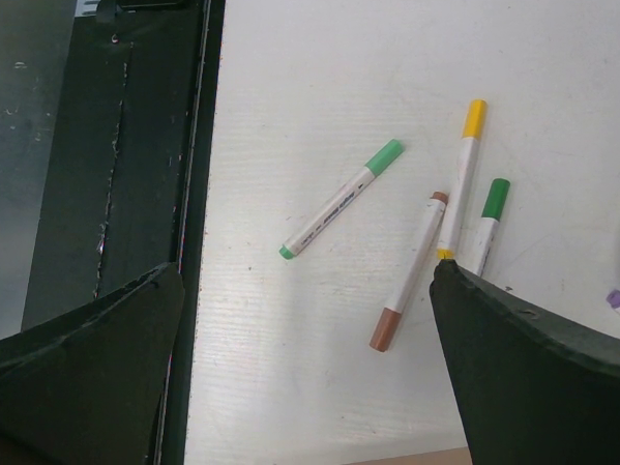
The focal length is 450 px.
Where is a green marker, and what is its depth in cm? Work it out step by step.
Pixel: (375, 167)
Edge pixels: (283, 256), (399, 143)
Size in the image = sqrt((399 - 283)^2 + (256 - 143)^2) = 162 px
Real size: about 12.4 cm
Distance from the camera = focal length * real size / size in the image = 450 * 12.4 / 162 = 34.4 cm
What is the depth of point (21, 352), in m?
0.08
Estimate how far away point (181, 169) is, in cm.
37.7
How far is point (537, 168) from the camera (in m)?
0.33
